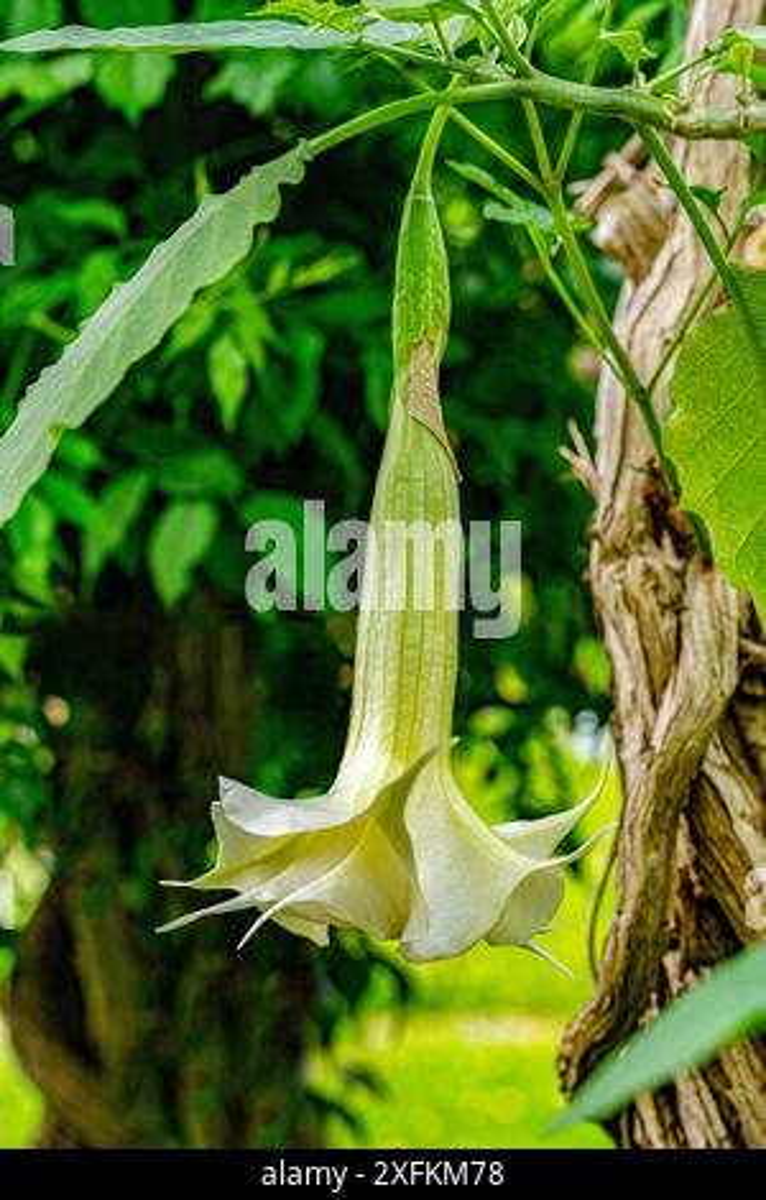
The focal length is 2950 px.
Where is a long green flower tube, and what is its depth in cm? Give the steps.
Position in the image: (397, 711)
Opposite edges: (404, 956), (443, 113)
Size in pixels = √((443 - 404)² + (956 - 113)²) = 844 px
Actual size ≈ 29.0 cm
Depth = focal length · actual size / size in pixels = 2950 · 29.0 / 844 = 101.4 cm
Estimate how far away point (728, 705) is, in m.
1.29
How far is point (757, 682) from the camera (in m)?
1.30
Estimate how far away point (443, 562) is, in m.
1.04
